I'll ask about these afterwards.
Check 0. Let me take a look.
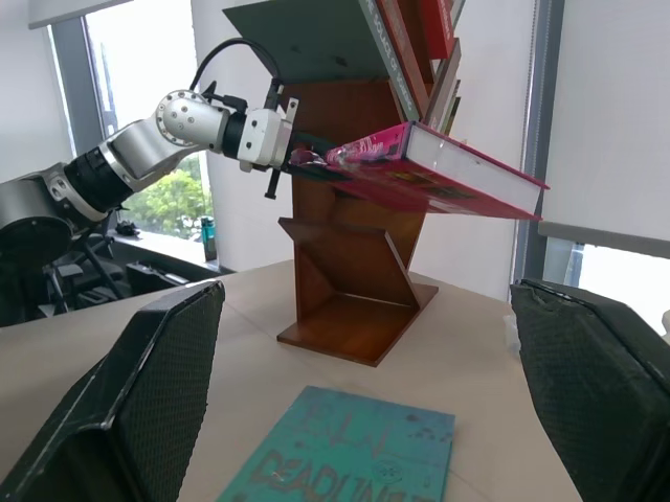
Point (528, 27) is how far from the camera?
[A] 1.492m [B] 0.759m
B
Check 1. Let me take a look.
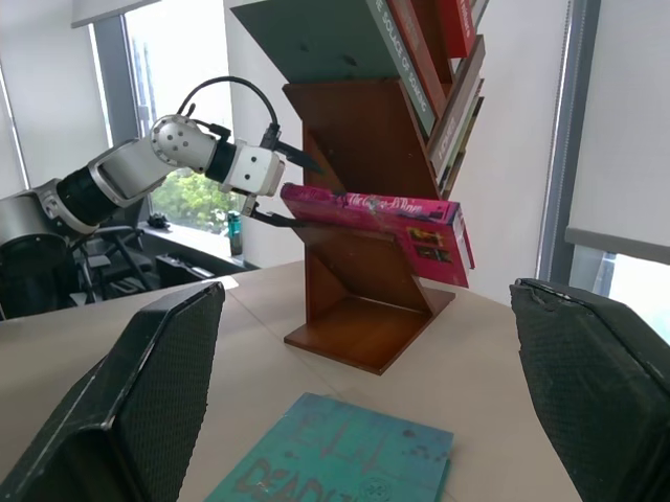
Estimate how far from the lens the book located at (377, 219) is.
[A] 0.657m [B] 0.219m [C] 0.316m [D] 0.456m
D
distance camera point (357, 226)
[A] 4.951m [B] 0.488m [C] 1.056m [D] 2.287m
B
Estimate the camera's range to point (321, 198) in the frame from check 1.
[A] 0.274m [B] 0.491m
B
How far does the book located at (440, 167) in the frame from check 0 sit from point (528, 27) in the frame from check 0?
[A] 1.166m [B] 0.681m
B
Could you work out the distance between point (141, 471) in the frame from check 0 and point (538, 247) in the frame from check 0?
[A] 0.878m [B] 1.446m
A
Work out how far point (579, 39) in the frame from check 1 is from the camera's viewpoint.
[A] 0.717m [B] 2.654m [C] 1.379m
A
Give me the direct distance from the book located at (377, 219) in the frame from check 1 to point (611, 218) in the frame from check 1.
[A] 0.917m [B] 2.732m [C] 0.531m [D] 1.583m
C
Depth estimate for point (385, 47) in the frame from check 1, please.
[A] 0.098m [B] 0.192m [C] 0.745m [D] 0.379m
D
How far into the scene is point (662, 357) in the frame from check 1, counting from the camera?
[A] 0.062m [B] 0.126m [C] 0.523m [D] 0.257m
A
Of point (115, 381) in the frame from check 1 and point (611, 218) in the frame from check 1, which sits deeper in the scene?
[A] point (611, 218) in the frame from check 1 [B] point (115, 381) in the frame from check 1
A
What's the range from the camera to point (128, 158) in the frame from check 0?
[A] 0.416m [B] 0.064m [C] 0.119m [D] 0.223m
A
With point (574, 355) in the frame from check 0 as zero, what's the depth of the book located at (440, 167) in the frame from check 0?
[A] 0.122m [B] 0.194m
B
